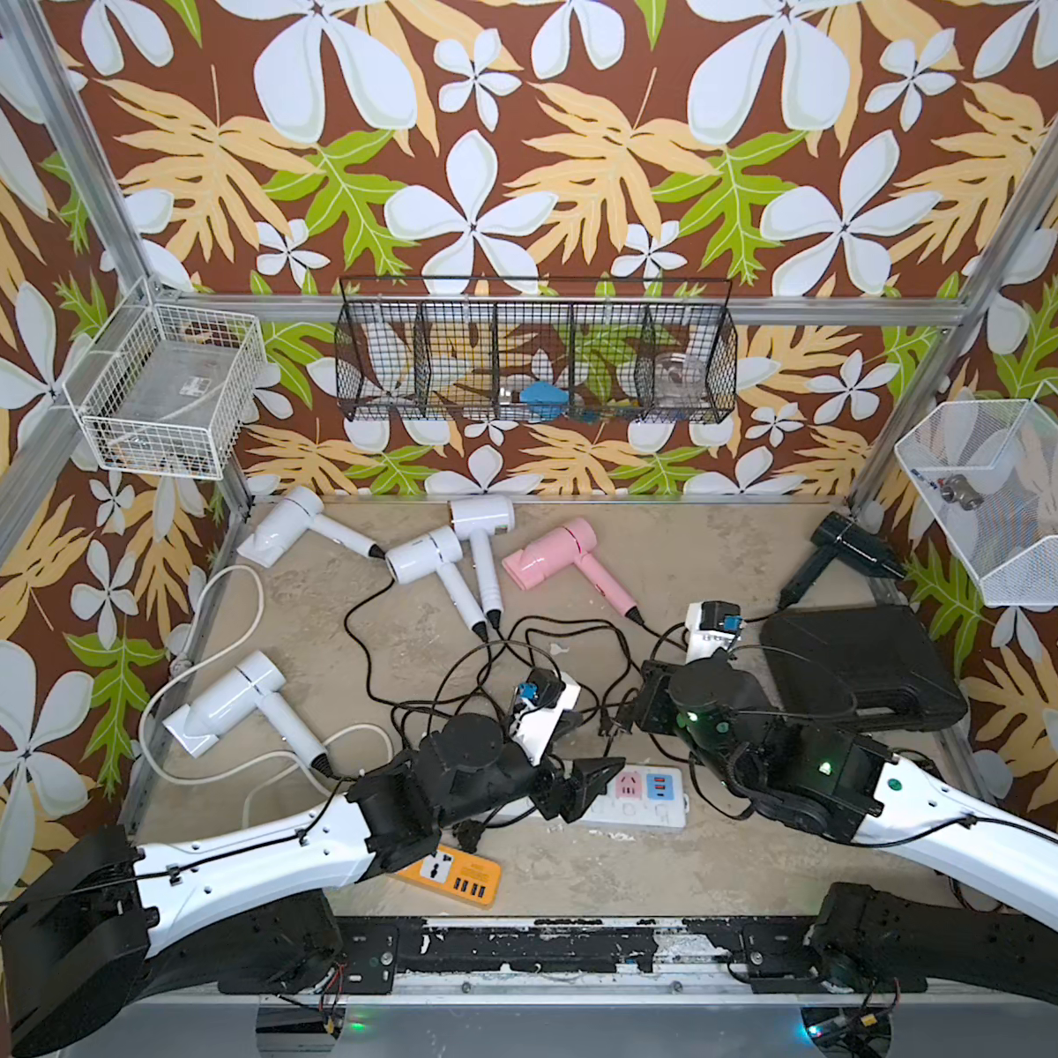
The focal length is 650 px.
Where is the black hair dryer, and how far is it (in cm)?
(838, 534), 111.0 cm
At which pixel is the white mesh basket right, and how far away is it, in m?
(1036, 505), 0.832 m
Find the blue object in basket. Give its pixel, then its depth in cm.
(548, 400), 96.0 cm
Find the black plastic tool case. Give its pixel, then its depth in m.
(857, 671), 0.931 m
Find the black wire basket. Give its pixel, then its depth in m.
(598, 351), 0.995 m
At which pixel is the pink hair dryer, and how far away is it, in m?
(568, 546), 1.094 m
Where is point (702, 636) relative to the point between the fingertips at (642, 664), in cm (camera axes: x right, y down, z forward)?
4.3, -4.3, -9.2
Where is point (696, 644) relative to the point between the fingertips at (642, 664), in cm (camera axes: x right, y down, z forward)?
3.5, -3.5, -9.9
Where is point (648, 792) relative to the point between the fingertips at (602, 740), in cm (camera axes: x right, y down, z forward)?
7.8, 10.4, 13.0
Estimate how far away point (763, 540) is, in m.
1.175
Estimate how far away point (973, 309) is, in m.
0.940
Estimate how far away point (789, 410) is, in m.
1.123
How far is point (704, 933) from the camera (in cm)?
77.9
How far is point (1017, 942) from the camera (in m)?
0.524
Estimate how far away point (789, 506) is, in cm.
125.2
